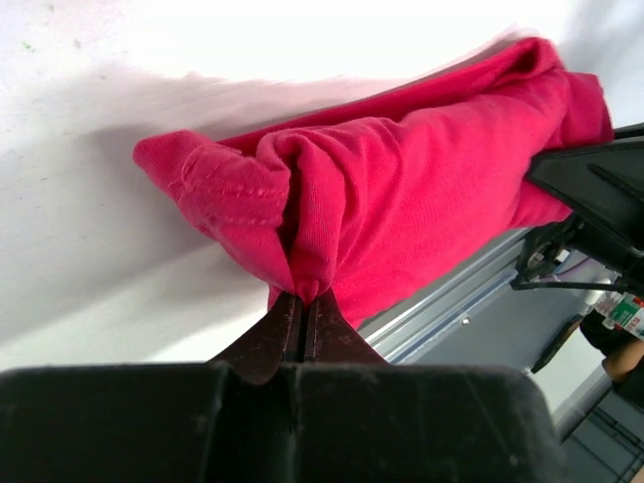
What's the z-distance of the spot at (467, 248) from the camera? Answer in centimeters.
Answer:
20.7
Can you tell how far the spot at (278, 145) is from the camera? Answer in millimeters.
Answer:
119
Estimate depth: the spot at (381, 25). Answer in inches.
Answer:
5.9
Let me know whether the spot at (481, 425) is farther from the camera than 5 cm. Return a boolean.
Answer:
False
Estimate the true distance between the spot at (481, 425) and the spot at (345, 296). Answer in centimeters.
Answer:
13.1
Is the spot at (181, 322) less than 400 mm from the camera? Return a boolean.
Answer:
True
